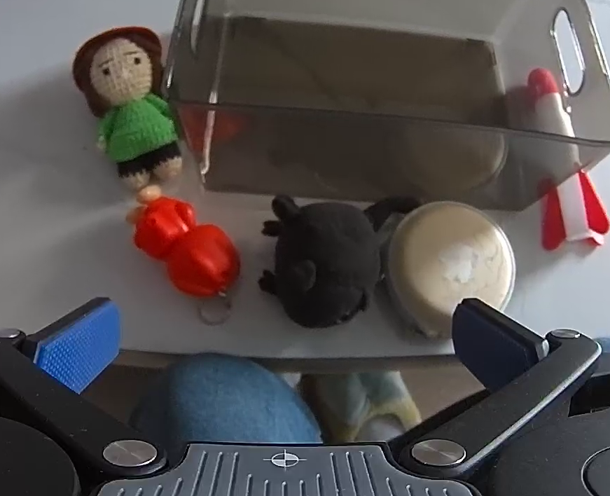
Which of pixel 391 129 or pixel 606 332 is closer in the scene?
pixel 391 129

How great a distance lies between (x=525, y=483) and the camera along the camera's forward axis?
5.9 cm

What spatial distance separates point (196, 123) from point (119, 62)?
118 millimetres

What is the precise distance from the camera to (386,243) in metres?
0.387

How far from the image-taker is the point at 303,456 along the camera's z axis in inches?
2.64

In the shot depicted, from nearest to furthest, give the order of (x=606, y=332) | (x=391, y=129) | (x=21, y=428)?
1. (x=21, y=428)
2. (x=391, y=129)
3. (x=606, y=332)

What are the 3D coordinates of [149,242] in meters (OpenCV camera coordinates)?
(-0.106, -0.003, 0.349)

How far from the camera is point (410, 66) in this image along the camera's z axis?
455 millimetres

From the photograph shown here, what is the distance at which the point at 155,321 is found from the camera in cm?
37.3

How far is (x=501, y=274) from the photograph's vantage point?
1.206ft

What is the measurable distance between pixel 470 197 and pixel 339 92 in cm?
14.4

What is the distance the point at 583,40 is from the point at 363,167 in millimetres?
191

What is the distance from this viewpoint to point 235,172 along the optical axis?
1.213ft

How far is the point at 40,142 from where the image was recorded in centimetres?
40.3

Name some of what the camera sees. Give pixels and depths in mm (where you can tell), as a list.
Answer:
- smoky transparent bin [381, 49]
- black plush toy [321, 263]: 336 mm
- round cream compact [451, 263]: 365 mm
- crocheted doll [132, 105]: 377 mm

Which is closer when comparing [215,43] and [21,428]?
[21,428]

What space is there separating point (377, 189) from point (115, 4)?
1.023ft

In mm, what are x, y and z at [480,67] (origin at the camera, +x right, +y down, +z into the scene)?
(170, -168, 462)
